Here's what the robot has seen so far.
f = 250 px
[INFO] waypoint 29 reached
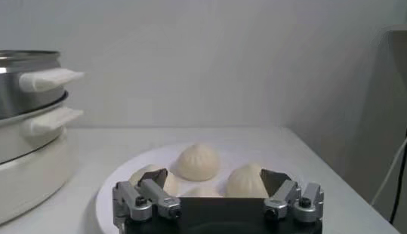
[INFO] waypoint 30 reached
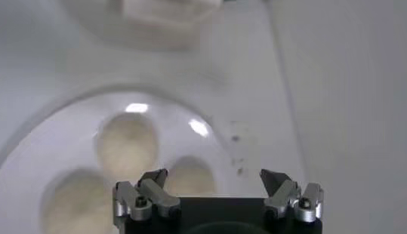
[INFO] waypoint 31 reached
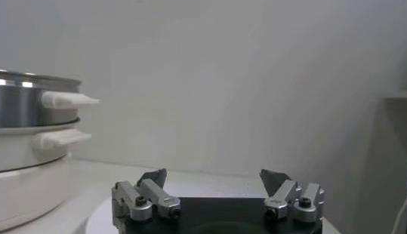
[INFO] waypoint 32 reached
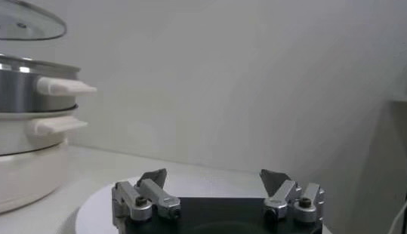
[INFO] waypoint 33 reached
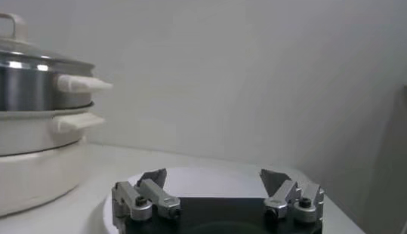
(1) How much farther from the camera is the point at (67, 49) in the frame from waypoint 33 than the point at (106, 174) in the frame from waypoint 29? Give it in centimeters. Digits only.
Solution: 22.9
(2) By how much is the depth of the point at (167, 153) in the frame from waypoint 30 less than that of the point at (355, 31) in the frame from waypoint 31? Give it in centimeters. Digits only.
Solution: 33.5
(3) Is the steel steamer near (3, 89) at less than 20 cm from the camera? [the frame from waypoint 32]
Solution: no
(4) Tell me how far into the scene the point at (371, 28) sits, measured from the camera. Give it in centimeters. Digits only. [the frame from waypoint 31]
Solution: 68.4
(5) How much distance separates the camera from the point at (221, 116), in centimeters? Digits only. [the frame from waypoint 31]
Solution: 70.7
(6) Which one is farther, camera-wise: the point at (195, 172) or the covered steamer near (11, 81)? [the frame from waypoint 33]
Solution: point at (195, 172)
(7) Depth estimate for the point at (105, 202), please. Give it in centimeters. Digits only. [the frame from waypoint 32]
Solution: 38.4
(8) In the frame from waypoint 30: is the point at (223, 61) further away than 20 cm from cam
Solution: yes
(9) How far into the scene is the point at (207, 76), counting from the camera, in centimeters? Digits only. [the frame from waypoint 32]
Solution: 68.7
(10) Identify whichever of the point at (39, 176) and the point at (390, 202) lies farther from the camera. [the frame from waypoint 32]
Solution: point at (390, 202)
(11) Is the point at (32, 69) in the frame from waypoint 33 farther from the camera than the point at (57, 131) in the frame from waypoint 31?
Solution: no
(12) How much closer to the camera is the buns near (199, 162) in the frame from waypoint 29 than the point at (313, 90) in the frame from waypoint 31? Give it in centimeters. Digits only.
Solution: 26.2
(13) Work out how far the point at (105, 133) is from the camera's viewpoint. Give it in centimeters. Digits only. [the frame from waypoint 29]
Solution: 63.9
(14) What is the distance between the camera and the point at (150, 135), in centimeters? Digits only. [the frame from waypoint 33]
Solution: 72.0
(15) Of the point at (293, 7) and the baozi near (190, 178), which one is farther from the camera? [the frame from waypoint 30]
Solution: point at (293, 7)
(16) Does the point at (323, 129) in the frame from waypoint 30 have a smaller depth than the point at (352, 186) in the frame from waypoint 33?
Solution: yes
